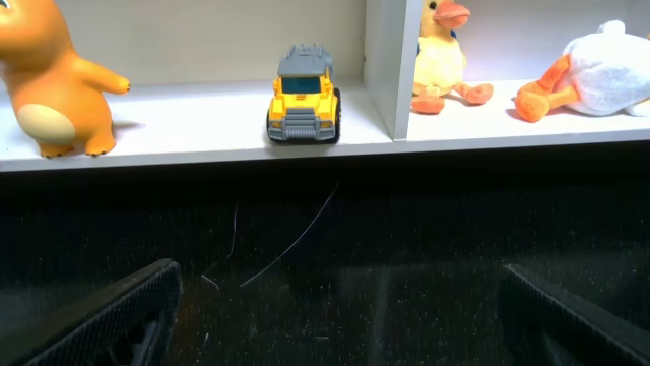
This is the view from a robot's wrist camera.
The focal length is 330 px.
Operator: Please determine how far apart point (73, 175) and the black table at (325, 253) are. Round it.
Robot: 38cm.
Operator: how far away is the yellow truck at (303, 97) from the camera in this shot
Round it.
Robot: 28cm.
Operator: Give the 3D distance separating point (146, 164) and the yellow truck at (303, 97). Round it.
Robot: 15cm.
Operator: Length of the straight line joining point (20, 106) and point (555, 22)? Round it.
Robot: 57cm.
Operator: Depth reading at the black table at (325, 253)? Round it.
Robot: 32cm.
